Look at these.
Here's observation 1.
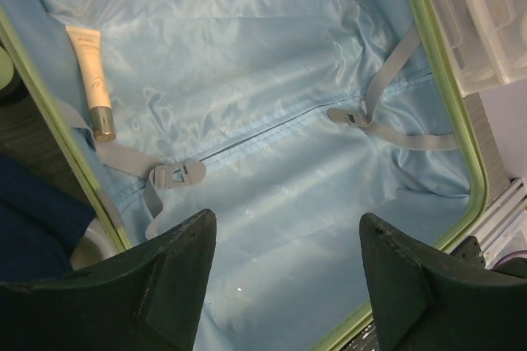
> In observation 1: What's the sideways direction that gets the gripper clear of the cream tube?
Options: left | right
right
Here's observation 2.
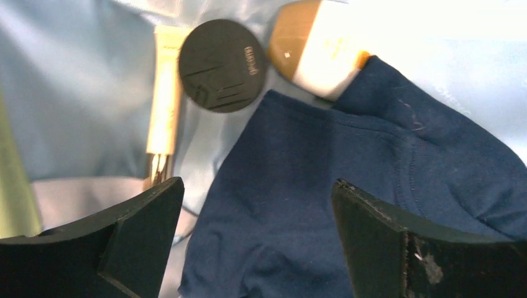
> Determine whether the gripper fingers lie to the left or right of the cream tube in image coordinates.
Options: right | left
right
